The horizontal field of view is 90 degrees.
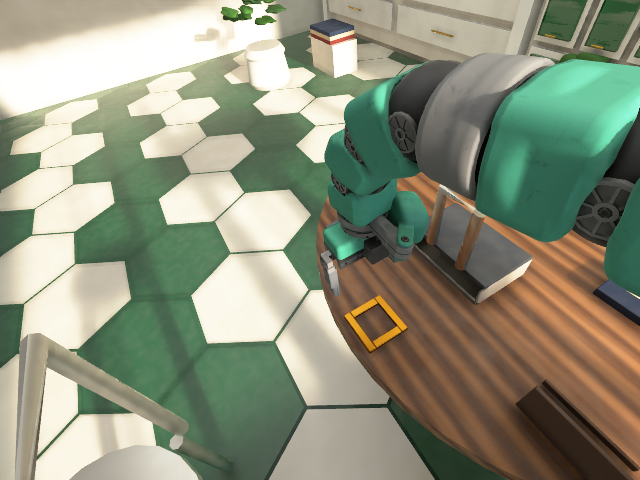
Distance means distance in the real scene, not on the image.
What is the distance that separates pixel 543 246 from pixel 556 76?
2.210 ft

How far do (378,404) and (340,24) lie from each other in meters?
3.375

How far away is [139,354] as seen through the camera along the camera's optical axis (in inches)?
57.19

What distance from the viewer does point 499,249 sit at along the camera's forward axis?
650 mm

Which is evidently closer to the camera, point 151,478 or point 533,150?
point 533,150

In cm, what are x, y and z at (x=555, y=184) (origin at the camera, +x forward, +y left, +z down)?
(16.5, -12.1, -2.9)

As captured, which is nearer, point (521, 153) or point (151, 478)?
point (521, 153)

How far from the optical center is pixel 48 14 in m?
3.197

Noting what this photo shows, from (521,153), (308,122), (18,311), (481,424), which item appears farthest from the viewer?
(308,122)

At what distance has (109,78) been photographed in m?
3.746

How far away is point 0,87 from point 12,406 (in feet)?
11.985

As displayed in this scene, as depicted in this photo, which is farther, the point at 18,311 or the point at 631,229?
the point at 18,311

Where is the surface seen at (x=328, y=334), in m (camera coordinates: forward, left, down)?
(1.421, -0.038, 0.418)

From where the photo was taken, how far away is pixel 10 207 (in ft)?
7.697

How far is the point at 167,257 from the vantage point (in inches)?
72.45

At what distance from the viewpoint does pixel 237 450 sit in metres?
1.159

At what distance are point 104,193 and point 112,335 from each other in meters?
1.271

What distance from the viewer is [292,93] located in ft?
10.336

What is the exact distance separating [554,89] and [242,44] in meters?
4.888

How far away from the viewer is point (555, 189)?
166 mm

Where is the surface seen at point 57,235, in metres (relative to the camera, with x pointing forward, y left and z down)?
(2.076, 1.697, -0.029)

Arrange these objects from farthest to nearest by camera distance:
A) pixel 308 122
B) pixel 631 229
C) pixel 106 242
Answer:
1. pixel 308 122
2. pixel 106 242
3. pixel 631 229

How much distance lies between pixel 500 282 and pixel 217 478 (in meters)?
1.131
